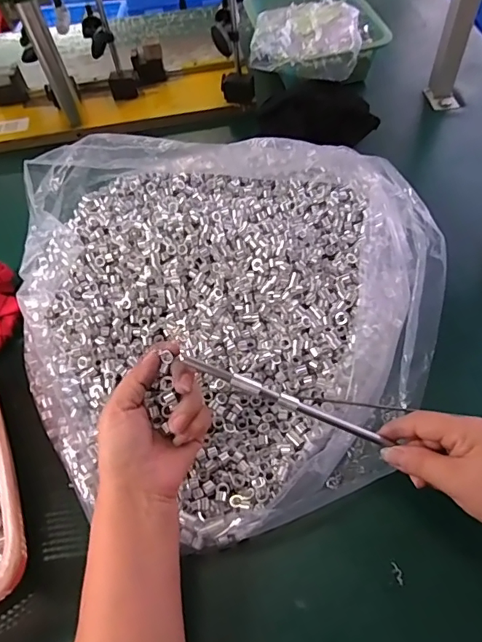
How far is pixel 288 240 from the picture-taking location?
50.7 centimetres

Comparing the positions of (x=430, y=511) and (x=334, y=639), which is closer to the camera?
(x=334, y=639)

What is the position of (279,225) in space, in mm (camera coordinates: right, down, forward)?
(44, -110, 529)

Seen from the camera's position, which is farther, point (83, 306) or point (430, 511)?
point (83, 306)

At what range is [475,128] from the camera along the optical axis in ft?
2.303

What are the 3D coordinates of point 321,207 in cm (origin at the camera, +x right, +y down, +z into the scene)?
(9.5, -13.3, 54.2)

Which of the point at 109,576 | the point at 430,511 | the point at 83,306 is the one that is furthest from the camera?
the point at 83,306

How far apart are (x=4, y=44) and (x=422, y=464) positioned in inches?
43.92

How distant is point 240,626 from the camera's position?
1.217 ft

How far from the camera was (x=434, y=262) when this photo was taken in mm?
431

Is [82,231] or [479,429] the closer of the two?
[479,429]

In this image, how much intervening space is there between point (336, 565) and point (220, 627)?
0.106m

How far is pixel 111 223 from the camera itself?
1.790 ft

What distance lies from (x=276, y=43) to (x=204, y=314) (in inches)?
18.11

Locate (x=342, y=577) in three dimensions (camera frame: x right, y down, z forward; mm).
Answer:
(83, 210, 378)

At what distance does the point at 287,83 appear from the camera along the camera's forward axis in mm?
775

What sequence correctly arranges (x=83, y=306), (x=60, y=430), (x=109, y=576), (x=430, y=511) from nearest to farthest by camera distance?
(x=109, y=576)
(x=430, y=511)
(x=60, y=430)
(x=83, y=306)

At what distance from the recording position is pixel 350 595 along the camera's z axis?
0.370 m

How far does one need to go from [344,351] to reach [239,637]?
0.854 feet

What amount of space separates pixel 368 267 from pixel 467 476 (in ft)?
0.720

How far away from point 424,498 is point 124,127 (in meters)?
0.701

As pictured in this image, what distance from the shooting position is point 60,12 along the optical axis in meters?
0.719

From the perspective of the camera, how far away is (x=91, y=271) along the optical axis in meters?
0.534
